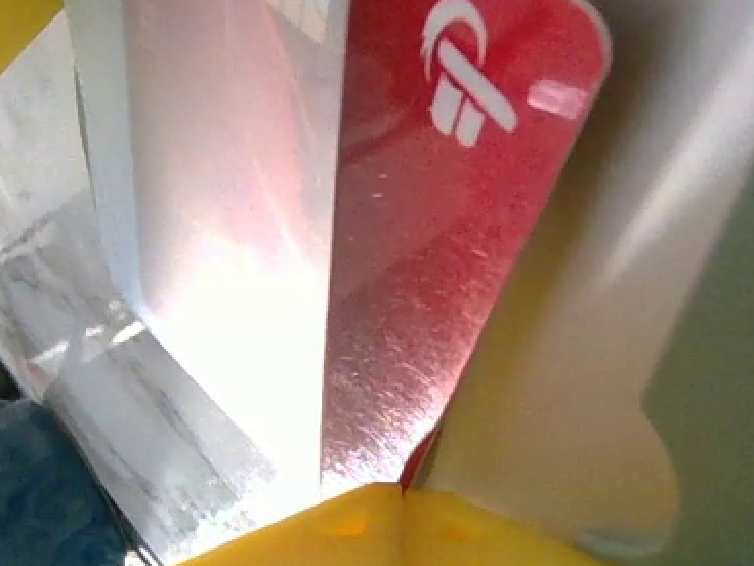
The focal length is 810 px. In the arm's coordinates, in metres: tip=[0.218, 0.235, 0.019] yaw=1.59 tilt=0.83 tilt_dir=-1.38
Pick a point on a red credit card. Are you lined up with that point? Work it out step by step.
Red credit card: pixel (365, 89)
Spot straight below the gripper: (446, 493)
Offset right in the image ≈ -0.004 m
Offset up in the image ≈ 0.054 m
Image right, in the arm's axes = (cos(yaw), sin(yaw)) = (cos(1.59), sin(1.59)) = (-0.019, 1.000)
Image up, in the arm's axes = (-sin(yaw), cos(yaw)) = (-1.000, -0.019)
Move = offset right × image right + offset up × image up = -0.004 × (-0.019, 1.000) + 0.054 × (-1.000, -0.019) = (-0.054, -0.005) m
New position = tip + move = (0.218, 0.235) + (-0.054, -0.005) = (0.164, 0.230) m
Length of the move = √((-0.054)² + (-0.005)²) = 0.054 m
Lined up (within 0.02 m)? 0.054 ≥ 0.02, so no
